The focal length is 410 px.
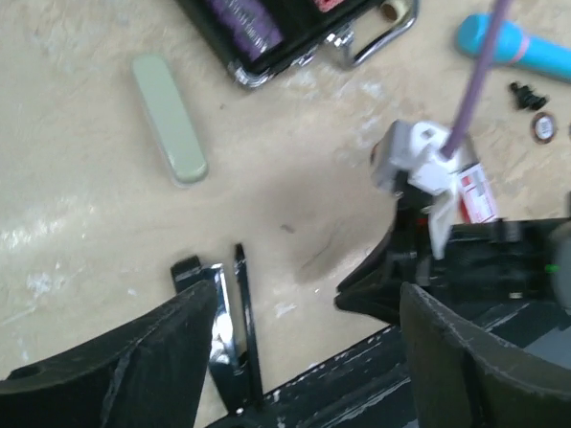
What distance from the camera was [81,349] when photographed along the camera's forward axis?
0.091m

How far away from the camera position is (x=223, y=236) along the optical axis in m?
0.383

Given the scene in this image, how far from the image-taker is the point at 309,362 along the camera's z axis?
0.410 metres

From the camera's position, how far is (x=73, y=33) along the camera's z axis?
34.5 cm

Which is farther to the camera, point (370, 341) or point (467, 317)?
point (467, 317)

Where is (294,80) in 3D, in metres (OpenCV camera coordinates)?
(0.010, -0.126, 0.394)

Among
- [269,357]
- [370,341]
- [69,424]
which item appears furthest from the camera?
[370,341]

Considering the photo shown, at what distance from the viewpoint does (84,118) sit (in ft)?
1.147

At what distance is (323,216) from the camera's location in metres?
0.408

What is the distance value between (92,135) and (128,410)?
0.313m

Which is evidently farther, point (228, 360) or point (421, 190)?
point (228, 360)

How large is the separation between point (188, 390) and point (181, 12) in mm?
339

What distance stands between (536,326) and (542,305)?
0.028 metres

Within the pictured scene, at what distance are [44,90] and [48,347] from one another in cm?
20.3

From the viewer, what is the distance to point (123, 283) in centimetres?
36.2

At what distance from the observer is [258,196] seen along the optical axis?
390mm

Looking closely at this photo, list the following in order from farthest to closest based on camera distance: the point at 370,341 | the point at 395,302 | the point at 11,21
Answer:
the point at 370,341 > the point at 11,21 > the point at 395,302

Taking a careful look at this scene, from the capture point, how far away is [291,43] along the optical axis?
35.1cm

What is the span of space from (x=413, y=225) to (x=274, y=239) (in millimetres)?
162

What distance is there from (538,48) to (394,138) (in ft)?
1.095

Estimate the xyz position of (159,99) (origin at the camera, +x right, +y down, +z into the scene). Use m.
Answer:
(-0.094, -0.087, 0.324)

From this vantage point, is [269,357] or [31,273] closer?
[31,273]

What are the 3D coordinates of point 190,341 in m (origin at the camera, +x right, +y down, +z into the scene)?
(-0.026, 0.036, 0.118)
